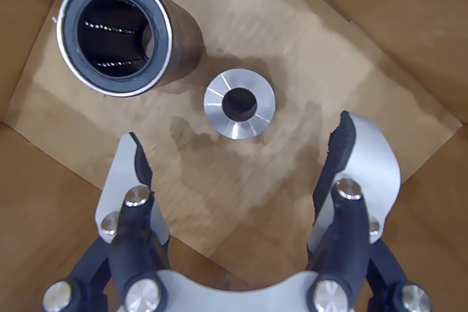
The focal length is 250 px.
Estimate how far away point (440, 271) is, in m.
0.126
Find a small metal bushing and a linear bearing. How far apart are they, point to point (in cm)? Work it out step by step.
Small metal bushing: at (240, 106), depth ≈ 13.5 cm
Linear bearing: at (115, 34), depth ≈ 13.2 cm
Gap across the image ≈ 7.7 cm
Depth gap = 13.5 − 13.2 = 0.3 cm
Total distance = √(gap across the image² + depth gap²) = √(7.7² + 0.3²) = 7.7 cm
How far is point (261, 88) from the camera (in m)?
0.125
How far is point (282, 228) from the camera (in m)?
0.200
